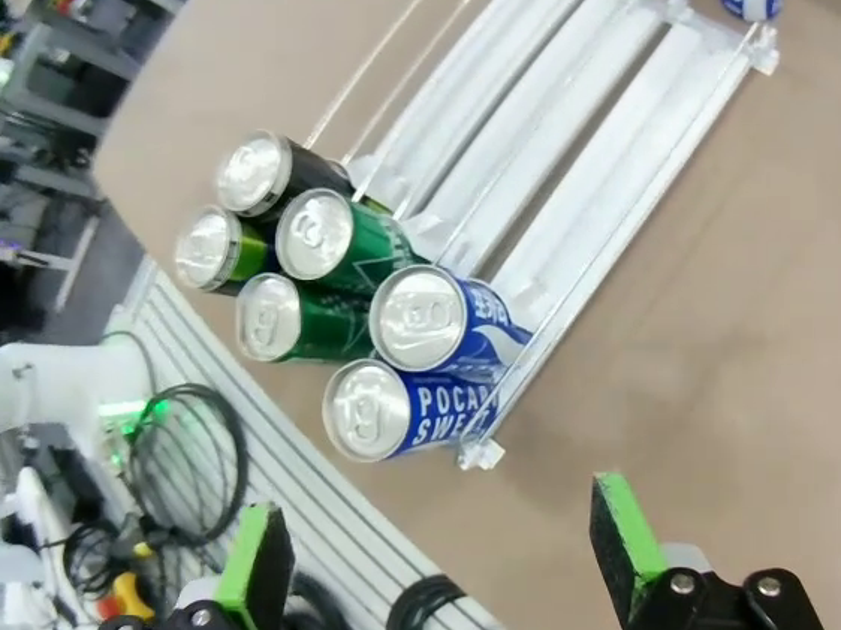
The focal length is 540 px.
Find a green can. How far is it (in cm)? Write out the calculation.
Pixel: (288, 320)
Endpoints: (304, 288), (304, 358)
Apparent size = 358 - 288 = 70 px
Physical size ≈ 4.0 cm
Distance from the camera = focal length * physical size / apparent size = 540 * 4.0 / 70 = 30.9 cm
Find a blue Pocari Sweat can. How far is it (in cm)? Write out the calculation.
Pixel: (437, 320)
Endpoints: (446, 371), (454, 276)
Apparent size = sqrt((454 - 446)^2 + (371 - 276)^2) = 95 px
Physical size ≈ 4.5 cm
Distance from the camera = focal length * physical size / apparent size = 540 * 4.5 / 95 = 25.6 cm
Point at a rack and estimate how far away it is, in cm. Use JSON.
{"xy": [487, 133], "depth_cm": 39.5}
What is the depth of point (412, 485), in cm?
41.1
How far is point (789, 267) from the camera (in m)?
0.325
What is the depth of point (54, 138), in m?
1.761
